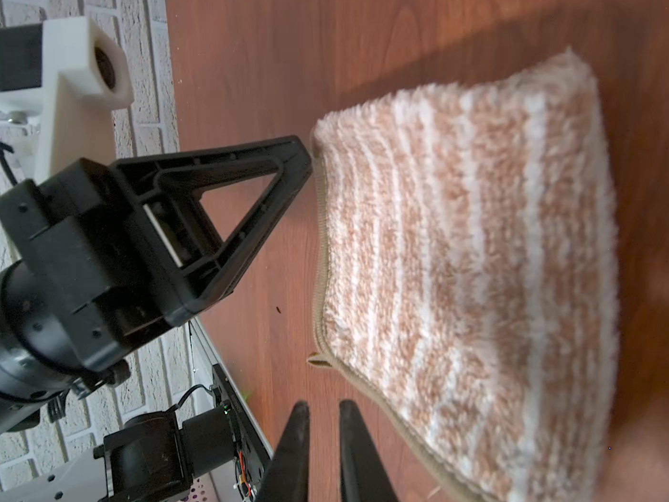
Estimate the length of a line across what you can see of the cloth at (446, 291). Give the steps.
Actual size ≈ 12.8 cm
Opposite edges: (316, 295), (616, 288)
Size in the image = √((616 - 316)² + (295 - 288)²) = 300 px
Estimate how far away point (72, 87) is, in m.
0.149
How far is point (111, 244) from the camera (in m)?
0.124
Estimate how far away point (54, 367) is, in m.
0.138
